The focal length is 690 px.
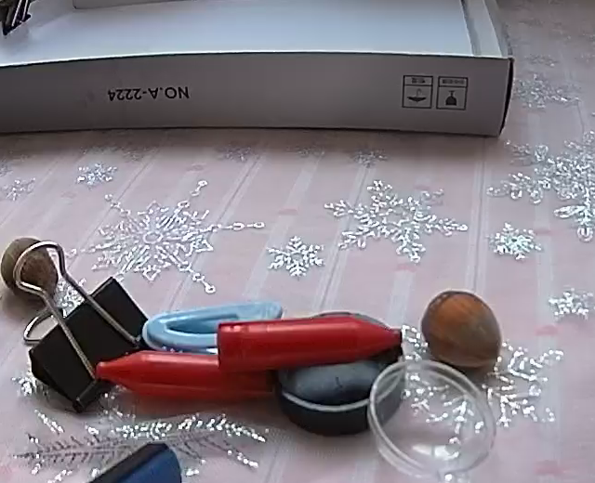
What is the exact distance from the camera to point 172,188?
0.262 metres

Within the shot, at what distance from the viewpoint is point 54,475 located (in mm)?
156

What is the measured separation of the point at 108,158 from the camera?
0.285 meters

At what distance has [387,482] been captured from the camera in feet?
0.496

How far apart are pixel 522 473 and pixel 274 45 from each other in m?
0.293

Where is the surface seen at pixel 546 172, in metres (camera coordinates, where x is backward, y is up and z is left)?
(-0.258, 0.028, -0.096)

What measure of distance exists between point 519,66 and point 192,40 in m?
0.191

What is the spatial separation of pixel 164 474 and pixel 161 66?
19.4 cm

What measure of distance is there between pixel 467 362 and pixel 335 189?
0.328 feet

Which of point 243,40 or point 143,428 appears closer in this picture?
point 143,428

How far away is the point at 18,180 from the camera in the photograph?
27.8cm

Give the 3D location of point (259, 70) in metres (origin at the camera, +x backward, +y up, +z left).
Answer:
(-0.279, 0.070, 0.017)

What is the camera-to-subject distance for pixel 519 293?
20.2cm

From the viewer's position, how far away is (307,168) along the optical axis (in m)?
0.268

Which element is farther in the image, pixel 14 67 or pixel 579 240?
pixel 14 67

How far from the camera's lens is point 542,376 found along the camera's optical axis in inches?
6.83

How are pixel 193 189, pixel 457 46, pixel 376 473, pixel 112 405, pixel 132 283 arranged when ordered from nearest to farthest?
pixel 376 473 < pixel 112 405 < pixel 132 283 < pixel 193 189 < pixel 457 46

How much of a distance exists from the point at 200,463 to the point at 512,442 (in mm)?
76

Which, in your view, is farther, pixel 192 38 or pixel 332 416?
pixel 192 38

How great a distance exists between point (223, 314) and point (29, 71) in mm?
176

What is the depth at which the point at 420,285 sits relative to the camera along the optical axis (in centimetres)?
20.9

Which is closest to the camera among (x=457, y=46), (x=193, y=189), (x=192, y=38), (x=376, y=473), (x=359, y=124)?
(x=376, y=473)

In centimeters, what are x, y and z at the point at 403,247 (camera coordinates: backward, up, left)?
(-22.5, -0.2, -3.5)
